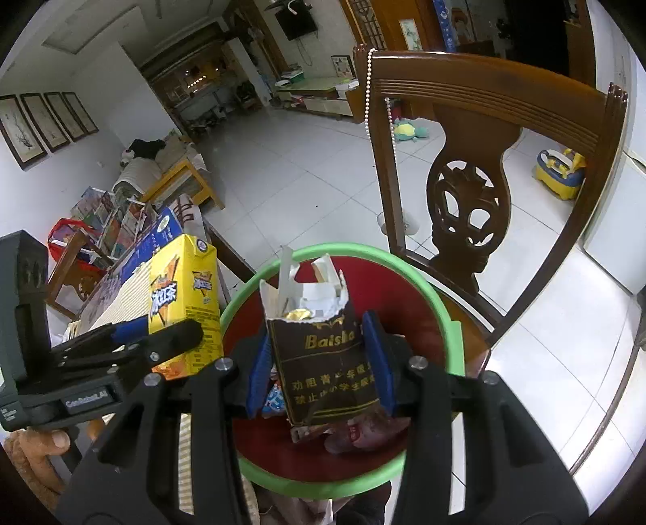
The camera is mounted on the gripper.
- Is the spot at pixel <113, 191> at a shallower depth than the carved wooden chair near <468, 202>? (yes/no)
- No
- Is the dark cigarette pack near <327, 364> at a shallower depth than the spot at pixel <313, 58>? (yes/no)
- Yes
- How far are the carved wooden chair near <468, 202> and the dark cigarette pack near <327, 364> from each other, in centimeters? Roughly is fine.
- 35 cm
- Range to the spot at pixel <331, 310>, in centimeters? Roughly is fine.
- 11 cm
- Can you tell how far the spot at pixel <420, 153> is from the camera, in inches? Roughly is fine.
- 62 in
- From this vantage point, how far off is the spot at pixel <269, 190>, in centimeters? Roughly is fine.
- 196 cm
